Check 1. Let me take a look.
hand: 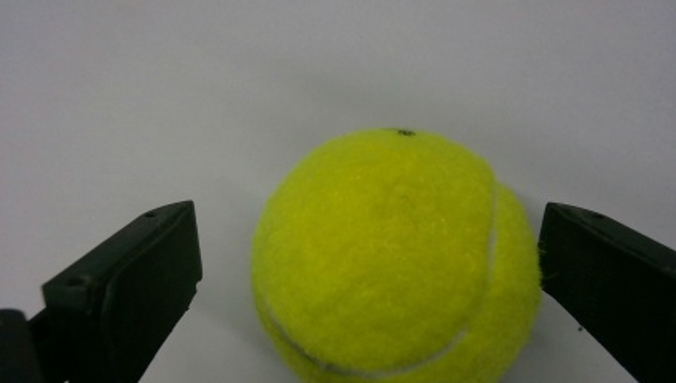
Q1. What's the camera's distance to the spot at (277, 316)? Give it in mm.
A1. 63 mm

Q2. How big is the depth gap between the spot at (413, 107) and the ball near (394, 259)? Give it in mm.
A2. 85 mm

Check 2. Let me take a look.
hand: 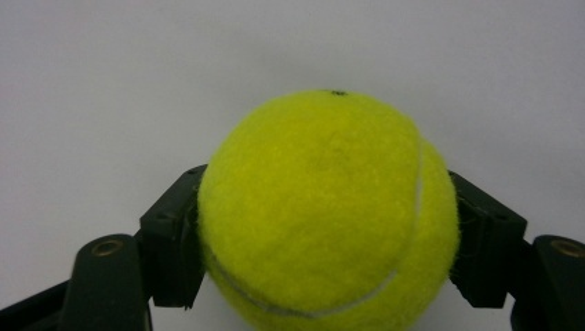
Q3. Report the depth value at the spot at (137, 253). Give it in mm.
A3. 62 mm

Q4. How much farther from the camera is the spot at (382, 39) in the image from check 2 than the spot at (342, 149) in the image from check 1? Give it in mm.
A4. 75 mm

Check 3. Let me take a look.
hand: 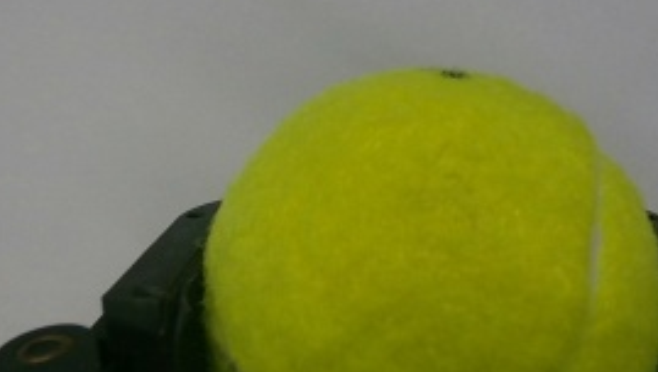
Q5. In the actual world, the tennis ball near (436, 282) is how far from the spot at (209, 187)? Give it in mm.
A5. 119 mm

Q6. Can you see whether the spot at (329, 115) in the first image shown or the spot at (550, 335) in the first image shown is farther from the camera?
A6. the spot at (329, 115) in the first image shown

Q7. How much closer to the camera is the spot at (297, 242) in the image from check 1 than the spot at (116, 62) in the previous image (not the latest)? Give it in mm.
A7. 84 mm

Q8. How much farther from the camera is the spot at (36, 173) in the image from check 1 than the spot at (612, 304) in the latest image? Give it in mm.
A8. 83 mm

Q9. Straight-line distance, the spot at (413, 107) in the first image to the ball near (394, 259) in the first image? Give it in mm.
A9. 98 mm

